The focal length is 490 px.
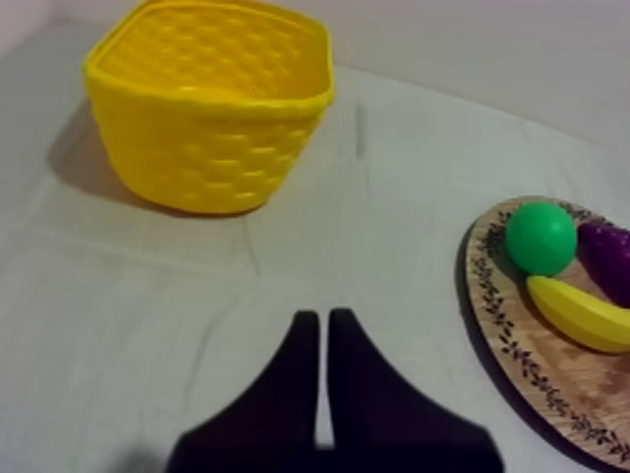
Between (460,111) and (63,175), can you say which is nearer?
(63,175)

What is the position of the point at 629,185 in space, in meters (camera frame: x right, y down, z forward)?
(0.485, -0.079, 0.634)

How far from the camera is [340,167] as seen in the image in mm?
492

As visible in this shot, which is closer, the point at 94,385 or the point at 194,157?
the point at 94,385

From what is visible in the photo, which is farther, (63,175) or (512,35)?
(512,35)

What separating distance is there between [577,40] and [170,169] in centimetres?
61.0

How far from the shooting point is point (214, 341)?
315 mm

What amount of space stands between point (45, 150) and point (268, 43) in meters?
0.26

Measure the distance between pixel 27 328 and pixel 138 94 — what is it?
0.576ft

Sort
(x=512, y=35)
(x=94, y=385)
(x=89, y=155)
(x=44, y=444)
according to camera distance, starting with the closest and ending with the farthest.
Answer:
1. (x=44, y=444)
2. (x=94, y=385)
3. (x=89, y=155)
4. (x=512, y=35)

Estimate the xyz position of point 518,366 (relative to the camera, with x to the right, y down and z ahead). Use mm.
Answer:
(154, 98, 335)

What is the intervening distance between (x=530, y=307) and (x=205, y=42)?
0.42 meters

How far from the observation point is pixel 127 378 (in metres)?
0.28

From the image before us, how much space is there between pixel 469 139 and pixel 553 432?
0.40 meters

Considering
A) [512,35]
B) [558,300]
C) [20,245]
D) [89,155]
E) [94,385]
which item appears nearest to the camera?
[94,385]

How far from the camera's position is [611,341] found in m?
0.36

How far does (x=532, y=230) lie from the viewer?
1.282ft

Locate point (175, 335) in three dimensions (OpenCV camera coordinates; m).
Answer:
(-0.093, 0.066, 0.310)

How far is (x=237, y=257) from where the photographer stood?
37.5 cm

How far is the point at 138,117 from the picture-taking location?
316 mm

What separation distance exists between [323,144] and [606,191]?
1.361ft

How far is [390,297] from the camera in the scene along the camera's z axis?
377 millimetres

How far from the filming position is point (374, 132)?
0.56 meters
